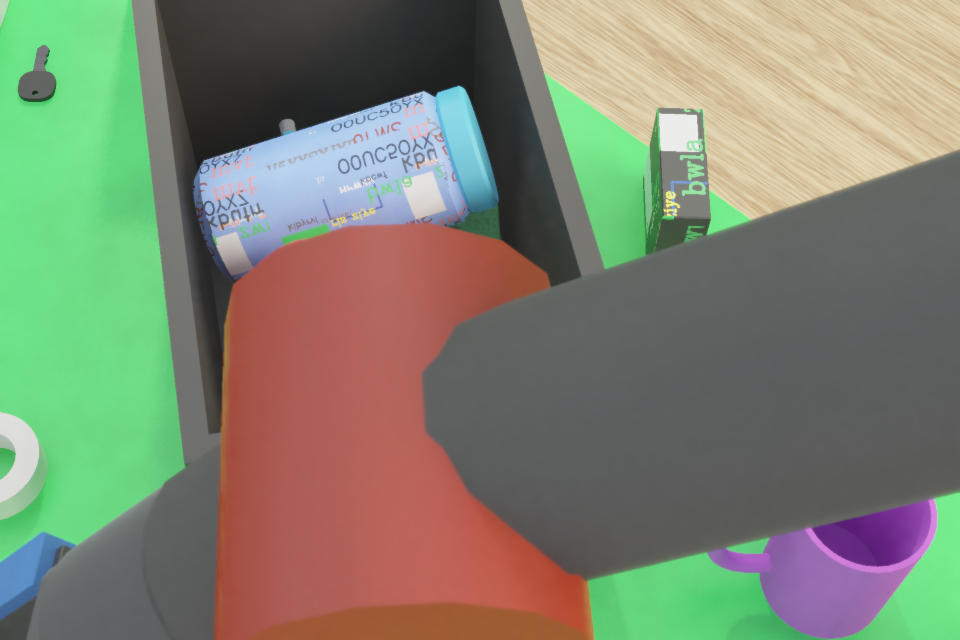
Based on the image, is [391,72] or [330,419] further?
[391,72]

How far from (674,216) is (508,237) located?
104 mm

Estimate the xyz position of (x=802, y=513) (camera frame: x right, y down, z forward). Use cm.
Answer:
(7.4, 4.5, 32.4)

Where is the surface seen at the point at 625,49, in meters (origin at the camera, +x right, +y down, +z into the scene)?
(0.217, -0.404, 2.093)

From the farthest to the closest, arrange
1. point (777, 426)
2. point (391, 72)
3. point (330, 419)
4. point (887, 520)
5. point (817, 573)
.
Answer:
point (391, 72)
point (887, 520)
point (817, 573)
point (330, 419)
point (777, 426)

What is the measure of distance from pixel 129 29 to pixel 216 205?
306 millimetres

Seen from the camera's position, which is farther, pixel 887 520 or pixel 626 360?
pixel 887 520

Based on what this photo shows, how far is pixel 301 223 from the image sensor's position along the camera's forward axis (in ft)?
2.28

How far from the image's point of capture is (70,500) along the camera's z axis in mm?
765

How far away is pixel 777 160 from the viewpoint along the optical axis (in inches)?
78.32

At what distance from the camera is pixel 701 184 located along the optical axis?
2.626 ft

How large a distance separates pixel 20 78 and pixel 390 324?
64.1cm

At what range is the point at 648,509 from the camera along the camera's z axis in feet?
1.07

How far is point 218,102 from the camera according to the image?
0.83 m

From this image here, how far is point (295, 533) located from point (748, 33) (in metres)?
1.90

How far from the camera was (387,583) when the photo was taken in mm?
324

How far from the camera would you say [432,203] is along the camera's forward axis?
2.275ft
